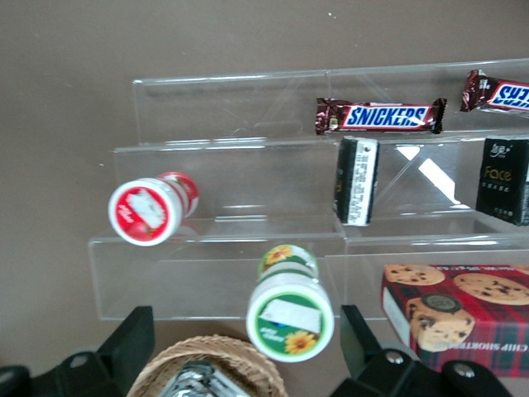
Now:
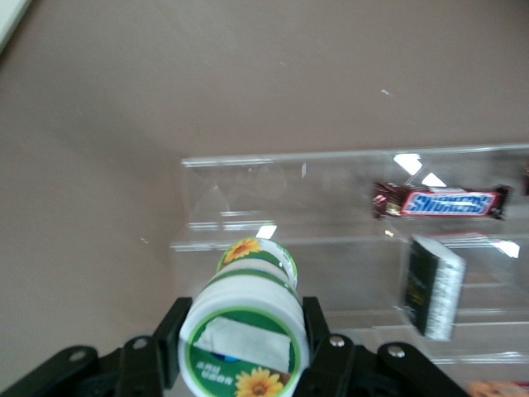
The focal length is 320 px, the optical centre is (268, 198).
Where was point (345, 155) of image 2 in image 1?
[292, 76]
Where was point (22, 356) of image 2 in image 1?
out of view
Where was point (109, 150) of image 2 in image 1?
[63, 71]
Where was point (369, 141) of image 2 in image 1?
[316, 62]
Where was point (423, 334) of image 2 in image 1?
[346, 222]
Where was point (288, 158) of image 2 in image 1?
[236, 78]
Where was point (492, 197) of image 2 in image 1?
[428, 109]
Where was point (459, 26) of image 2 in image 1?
out of view
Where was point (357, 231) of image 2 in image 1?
[305, 152]
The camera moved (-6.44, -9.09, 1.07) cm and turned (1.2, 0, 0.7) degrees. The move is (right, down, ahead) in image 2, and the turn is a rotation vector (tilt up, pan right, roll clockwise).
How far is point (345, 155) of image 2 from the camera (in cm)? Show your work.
Match in image 1: (292, 76)
Lens distortion: small
Corrected for the turn = (292, 76) rotated by (-1.2, 0, -0.7) degrees = (290, 83)
Shift in y = 83 − 155 = -72 px
Pixels from centre = 83 − 198 = -115 px
Depth = (focal length × move down − pixels from centre × move ahead) / shift = (320 × (-9.09) − (-115) × 1.07) / (-72) = (-2908.8 − (-123.05)) / (-72) = -2785.75 / (-72) = 38.7 cm
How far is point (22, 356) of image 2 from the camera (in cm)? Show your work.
Match in image 1: out of view, so can't triangulate
Depth ≈ 44.4 cm
